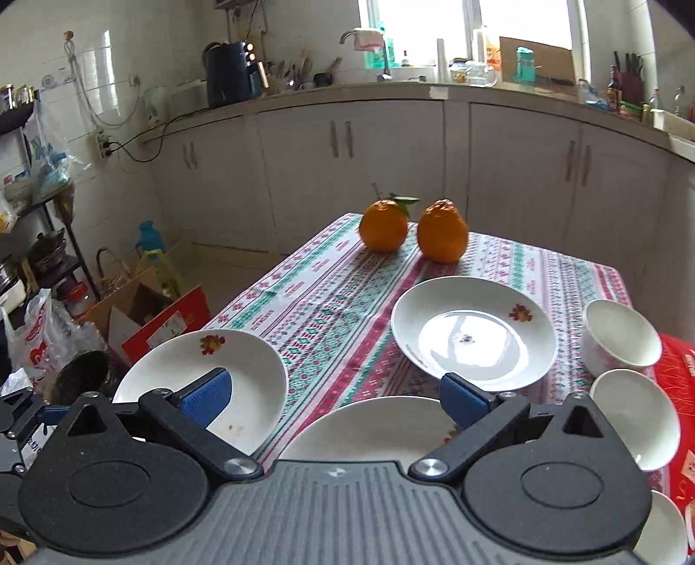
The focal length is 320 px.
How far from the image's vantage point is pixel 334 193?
124.4 cm

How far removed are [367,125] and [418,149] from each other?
0.644ft

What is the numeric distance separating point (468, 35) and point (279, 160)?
3.645 ft

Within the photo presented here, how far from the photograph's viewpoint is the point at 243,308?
1.383ft

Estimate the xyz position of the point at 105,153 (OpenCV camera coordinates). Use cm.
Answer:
(-121.1, -76.2, 125.2)

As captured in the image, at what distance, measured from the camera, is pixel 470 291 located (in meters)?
0.379

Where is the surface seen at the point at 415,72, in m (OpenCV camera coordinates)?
(0.372, -1.057, 1.217)

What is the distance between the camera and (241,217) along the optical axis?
1.529 metres

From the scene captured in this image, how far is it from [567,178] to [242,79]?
134.2cm

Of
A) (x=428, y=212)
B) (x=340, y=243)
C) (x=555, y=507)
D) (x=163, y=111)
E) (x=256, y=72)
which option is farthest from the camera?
(x=163, y=111)

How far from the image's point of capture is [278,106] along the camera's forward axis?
1.087m

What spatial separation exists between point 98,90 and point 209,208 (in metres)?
0.992

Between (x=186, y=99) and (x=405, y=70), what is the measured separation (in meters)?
1.105

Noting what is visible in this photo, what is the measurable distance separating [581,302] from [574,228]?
2.426 ft

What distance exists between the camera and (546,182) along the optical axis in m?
0.857

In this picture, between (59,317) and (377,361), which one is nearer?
(377,361)

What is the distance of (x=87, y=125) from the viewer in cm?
111.8

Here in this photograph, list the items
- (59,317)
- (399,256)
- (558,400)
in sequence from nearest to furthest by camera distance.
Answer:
(558,400)
(399,256)
(59,317)

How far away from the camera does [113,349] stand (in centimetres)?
89.3

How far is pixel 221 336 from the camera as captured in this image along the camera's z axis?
33.9cm

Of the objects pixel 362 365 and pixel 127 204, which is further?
pixel 127 204

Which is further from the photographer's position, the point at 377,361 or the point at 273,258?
the point at 273,258

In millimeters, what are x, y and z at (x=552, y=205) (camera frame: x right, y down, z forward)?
(730, -313, 884)
